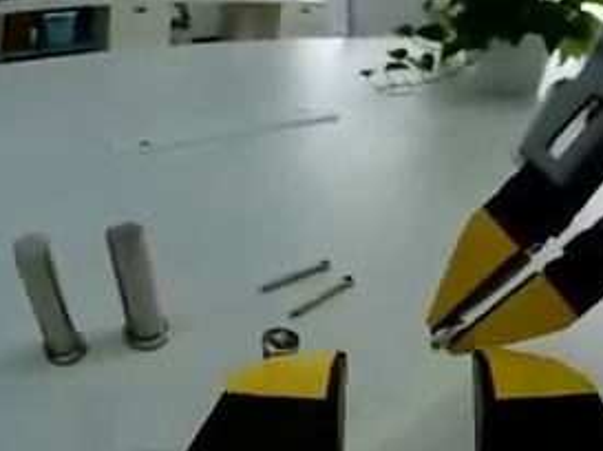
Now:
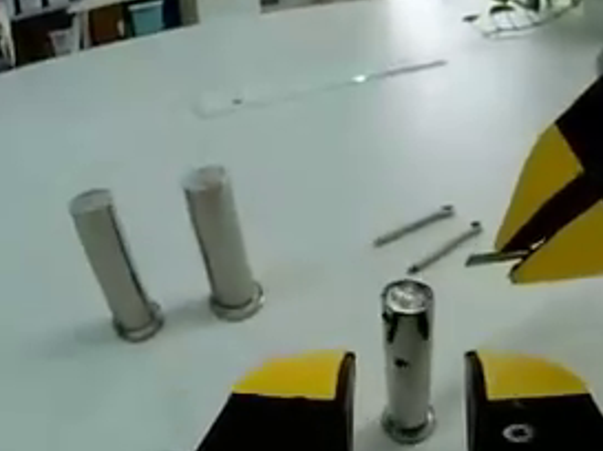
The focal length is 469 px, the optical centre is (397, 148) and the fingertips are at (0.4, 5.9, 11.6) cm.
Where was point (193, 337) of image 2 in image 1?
[112, 363]
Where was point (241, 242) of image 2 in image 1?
[153, 282]
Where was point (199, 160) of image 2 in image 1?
[113, 200]
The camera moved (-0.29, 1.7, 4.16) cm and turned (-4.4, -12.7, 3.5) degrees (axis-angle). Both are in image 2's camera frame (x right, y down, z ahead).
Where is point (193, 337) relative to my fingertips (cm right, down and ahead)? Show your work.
Match in image 1: (112, 363)
Lens distortion: too large to triangulate
Depth ≈ 17.2 cm
Right of the camera ≈ -8.6 cm
Down from the camera ≈ 7.9 cm
From the fingertips = (right, down, depth) − fingertips = (-8.6, 7.9, 17.2) − (0.4, 5.9, 11.6) = (-9.0, 2.0, 5.6) cm
Is that point where the fingertips would close? no
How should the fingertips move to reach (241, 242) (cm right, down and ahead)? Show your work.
Match in image 1: (153, 282)
Lens distortion: too large to triangulate
Depth ≈ 18.3 cm
Right of the camera ≈ -6.4 cm
Down from the camera ≈ 3.9 cm
From the fingertips = (right, down, depth) − fingertips = (-6.4, 3.9, 18.3) − (0.4, 5.9, 11.6) = (-6.8, -2.0, 6.7) cm
Is that point where the fingertips would close? no
